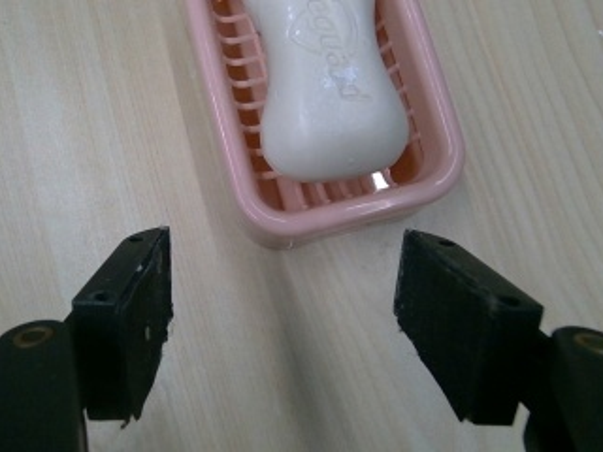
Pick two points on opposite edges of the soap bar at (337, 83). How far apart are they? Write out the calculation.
True size: about 4.0 cm
Edge pixels: (269, 92), (388, 78)
Apparent size = sqrt((388 - 269)^2 + (92 - 78)^2) = 120 px
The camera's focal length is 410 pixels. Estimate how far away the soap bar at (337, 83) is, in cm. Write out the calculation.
Distance from the camera = focal length * true size / apparent size = 410 * 4.0 / 120 = 13.7 cm
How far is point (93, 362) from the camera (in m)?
0.070
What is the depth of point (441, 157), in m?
0.146
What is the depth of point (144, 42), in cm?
18.6
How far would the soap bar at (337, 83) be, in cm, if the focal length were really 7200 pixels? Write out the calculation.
Distance from the camera = focal length * true size / apparent size = 7200 * 4.0 / 120 = 240.0 cm
